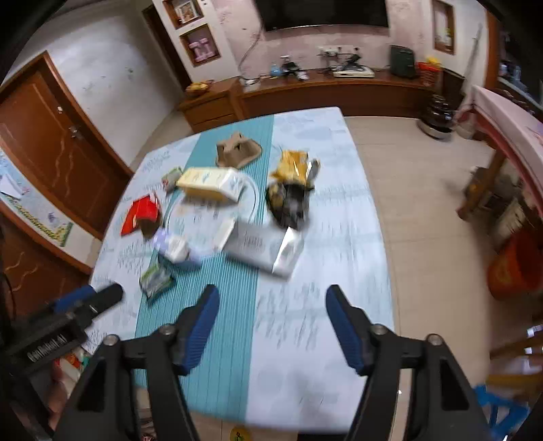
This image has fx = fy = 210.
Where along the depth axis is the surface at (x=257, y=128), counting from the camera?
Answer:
About 484 mm.
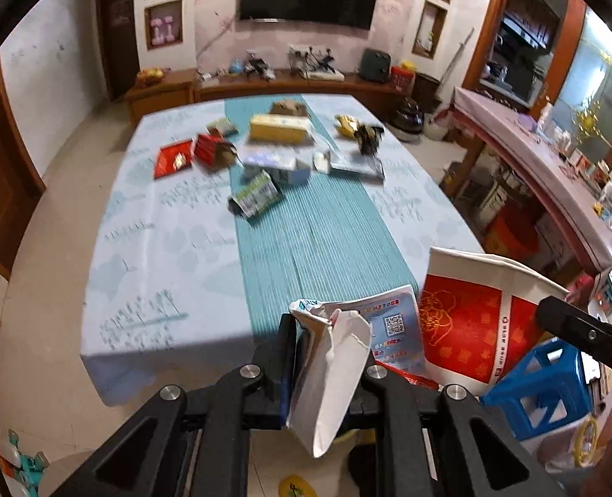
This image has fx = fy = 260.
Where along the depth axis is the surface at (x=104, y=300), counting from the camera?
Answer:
About 270 mm.
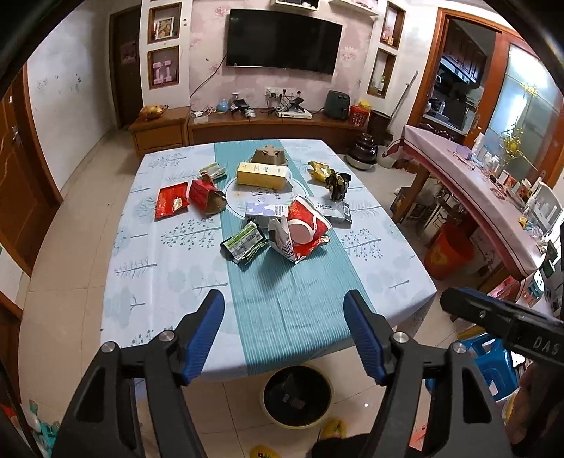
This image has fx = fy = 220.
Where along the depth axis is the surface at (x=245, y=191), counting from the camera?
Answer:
About 501 mm.
